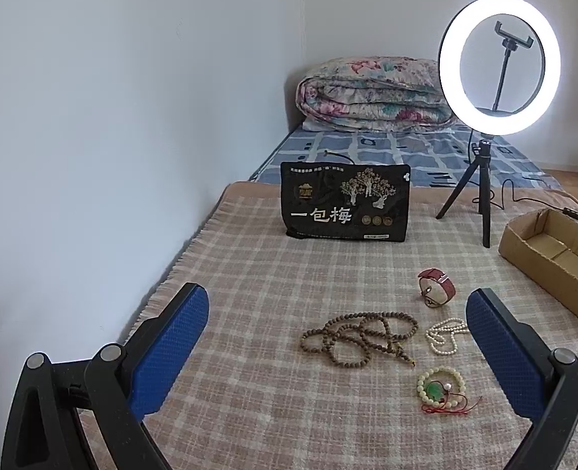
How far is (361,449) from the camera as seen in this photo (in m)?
0.270

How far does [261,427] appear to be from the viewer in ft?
1.005

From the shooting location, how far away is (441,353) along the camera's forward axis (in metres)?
0.347

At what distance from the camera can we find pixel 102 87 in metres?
0.346

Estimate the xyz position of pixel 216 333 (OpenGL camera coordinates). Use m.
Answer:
(-0.106, -0.142, -0.426)

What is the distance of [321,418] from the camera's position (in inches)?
12.11

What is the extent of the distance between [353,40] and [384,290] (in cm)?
154.7

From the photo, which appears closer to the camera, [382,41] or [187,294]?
[187,294]

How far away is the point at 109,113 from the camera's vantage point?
0.374 m

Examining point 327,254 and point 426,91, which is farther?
point 426,91

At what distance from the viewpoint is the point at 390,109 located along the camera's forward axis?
121.7 cm

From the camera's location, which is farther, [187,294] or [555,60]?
[555,60]

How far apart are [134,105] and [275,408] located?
0.471 m

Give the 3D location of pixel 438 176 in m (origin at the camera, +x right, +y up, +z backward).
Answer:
(0.443, 0.170, -0.837)

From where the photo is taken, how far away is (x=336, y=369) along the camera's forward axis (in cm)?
36.1

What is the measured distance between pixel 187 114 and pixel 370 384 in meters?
0.575

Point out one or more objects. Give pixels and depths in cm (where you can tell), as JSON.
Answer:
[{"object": "pearl strand", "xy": [444, 335]}, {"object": "beaded bracelet", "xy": [439, 388]}, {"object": "ring light tripod", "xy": [484, 188]}, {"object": "red watch", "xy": [437, 287]}, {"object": "bed", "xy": [243, 385], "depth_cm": 35.3}, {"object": "black snack bag", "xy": [345, 209], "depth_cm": 56.8}]

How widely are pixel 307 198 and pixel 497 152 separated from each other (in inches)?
37.06
